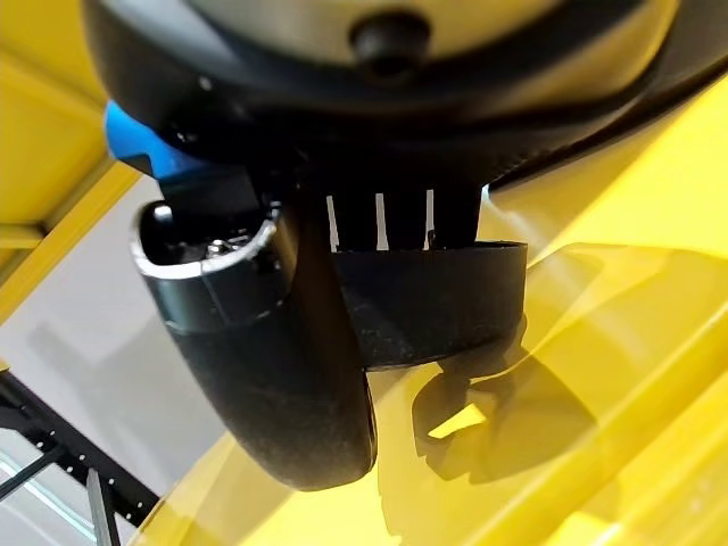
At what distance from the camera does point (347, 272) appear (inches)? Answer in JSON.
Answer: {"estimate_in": 3.3}
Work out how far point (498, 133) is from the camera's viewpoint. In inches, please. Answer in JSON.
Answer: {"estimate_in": 2.1}
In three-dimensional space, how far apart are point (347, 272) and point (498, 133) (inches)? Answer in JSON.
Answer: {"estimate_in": 1.8}
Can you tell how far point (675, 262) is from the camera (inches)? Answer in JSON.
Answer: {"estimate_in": 3.8}
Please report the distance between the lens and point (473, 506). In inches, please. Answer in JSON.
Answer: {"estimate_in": 3.4}
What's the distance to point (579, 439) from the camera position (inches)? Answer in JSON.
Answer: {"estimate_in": 3.4}
